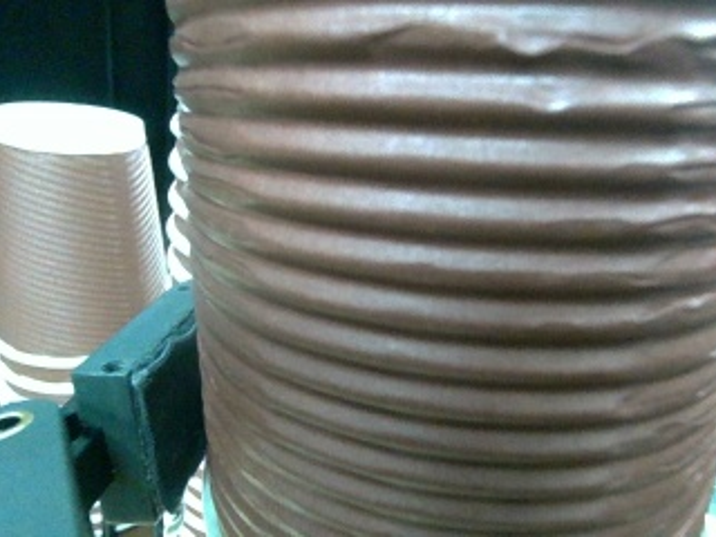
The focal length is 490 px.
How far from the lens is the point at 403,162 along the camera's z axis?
0.043 m

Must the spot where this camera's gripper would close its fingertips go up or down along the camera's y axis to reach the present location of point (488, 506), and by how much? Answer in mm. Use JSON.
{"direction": "down", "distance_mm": 18}

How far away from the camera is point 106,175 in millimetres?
227

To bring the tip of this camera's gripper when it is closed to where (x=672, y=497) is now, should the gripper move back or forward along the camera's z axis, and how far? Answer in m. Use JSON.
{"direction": "back", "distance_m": 0.057}

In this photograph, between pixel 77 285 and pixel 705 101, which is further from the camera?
pixel 77 285

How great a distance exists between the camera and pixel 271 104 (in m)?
0.047

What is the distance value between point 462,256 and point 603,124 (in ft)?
0.054

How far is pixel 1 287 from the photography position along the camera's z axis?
245 millimetres

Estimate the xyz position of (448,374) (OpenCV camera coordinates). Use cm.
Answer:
(0.9, 1.0, 4.6)

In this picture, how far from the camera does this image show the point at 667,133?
0.041 metres

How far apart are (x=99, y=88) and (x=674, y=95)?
1.354 metres

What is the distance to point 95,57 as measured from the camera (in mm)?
1141

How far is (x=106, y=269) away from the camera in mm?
240

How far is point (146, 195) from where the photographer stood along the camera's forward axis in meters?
0.250

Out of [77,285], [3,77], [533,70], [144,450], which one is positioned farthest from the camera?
[3,77]

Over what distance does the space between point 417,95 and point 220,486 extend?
57 millimetres

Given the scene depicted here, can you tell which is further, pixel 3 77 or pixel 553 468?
pixel 3 77

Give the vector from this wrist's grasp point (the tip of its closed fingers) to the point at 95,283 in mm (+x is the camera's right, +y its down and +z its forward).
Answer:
(-142, 0, 129)

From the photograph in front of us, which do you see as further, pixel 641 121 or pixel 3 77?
pixel 3 77

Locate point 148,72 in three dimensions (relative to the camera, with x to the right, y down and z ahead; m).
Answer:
(-0.516, -0.487, 1.249)

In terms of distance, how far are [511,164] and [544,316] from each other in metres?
0.014

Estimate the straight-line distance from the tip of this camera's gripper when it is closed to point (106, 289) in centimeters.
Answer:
19.1

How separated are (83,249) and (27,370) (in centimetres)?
7.0

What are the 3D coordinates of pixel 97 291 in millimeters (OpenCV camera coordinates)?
(-123, 11, 242)

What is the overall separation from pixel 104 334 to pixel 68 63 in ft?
3.585

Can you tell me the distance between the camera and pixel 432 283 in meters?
0.044

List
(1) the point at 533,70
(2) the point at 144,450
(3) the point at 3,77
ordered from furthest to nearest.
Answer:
(3) the point at 3,77 > (2) the point at 144,450 > (1) the point at 533,70
